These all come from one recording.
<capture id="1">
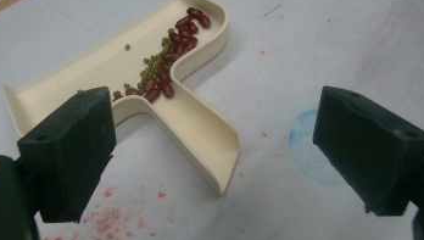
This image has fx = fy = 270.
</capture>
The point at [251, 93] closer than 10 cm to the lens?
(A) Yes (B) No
B
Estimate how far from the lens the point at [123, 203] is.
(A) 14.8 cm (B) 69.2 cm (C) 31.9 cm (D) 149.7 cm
A
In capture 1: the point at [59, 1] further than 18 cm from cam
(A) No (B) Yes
B
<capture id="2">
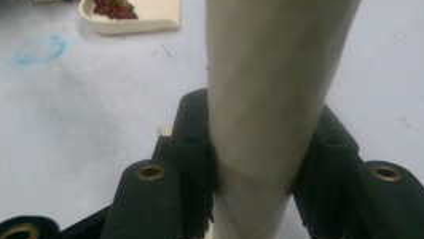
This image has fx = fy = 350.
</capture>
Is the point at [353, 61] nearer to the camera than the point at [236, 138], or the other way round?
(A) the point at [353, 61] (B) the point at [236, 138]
B
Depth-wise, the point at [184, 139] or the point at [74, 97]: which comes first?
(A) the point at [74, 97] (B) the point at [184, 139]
B
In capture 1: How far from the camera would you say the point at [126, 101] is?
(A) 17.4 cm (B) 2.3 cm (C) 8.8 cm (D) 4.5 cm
A
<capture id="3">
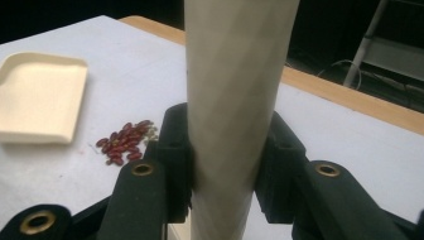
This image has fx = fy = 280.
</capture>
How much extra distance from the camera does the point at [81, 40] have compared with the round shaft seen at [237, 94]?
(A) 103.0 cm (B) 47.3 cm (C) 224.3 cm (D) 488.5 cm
B
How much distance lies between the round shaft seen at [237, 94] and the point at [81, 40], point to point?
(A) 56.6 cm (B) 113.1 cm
A
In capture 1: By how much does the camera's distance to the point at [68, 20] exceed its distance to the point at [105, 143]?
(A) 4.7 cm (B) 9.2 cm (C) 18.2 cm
C
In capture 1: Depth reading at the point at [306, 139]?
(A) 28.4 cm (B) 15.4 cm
B
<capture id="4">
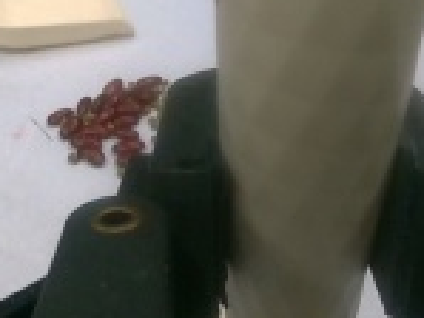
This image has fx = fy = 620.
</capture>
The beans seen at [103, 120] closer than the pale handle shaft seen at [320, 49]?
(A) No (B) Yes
A
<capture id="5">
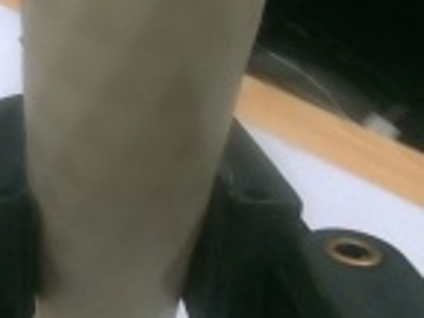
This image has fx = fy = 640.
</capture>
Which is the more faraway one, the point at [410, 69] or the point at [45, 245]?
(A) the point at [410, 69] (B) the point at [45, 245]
A
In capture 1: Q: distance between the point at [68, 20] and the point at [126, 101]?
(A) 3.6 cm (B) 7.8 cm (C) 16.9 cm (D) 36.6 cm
C
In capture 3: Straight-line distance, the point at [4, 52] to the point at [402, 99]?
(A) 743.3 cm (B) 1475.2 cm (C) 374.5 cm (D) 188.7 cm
D
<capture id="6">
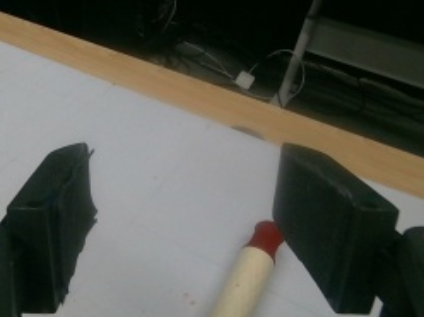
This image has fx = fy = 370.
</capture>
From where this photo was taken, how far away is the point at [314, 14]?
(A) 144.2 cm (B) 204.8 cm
A
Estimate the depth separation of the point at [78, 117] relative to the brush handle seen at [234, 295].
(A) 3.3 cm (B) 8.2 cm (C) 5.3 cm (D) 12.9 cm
D
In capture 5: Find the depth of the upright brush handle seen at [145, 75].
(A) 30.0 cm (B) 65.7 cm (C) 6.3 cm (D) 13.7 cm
C
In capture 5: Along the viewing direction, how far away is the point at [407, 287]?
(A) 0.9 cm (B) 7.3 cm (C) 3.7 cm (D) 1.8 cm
B
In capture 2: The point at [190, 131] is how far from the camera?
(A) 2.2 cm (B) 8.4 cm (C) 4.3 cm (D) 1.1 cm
B
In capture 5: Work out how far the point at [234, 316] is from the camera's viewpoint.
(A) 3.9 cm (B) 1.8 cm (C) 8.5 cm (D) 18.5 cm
C
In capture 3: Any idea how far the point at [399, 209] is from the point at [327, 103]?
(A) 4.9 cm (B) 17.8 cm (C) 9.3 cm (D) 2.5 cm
B
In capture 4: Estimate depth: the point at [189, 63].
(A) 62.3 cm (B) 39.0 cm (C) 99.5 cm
B
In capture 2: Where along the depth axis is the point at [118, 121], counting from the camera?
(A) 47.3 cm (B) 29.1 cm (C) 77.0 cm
B
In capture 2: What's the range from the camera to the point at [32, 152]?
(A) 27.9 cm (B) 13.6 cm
A
